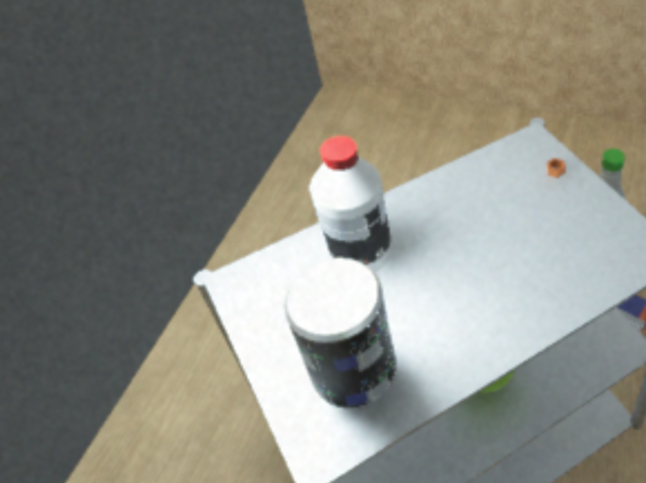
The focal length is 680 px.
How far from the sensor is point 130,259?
2.32 metres

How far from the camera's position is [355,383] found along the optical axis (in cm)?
55.0

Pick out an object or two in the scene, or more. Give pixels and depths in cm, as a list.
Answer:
- bottle (350, 205): 59.5 cm
- can (341, 332): 50.1 cm

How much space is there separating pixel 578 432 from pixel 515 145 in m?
0.40

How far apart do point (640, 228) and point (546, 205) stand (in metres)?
0.10

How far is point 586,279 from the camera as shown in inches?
24.14

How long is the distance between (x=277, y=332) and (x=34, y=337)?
1.73 metres

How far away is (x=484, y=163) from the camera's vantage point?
73.4cm

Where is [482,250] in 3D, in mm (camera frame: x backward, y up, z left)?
(-659, -10, -156)

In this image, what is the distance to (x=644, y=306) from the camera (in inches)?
37.20

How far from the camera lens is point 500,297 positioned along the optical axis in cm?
62.1

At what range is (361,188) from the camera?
59.3 cm

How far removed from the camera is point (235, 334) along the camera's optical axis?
0.65 metres

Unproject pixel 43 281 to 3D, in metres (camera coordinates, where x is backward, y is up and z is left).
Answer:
(-2.322, -0.112, 0.822)
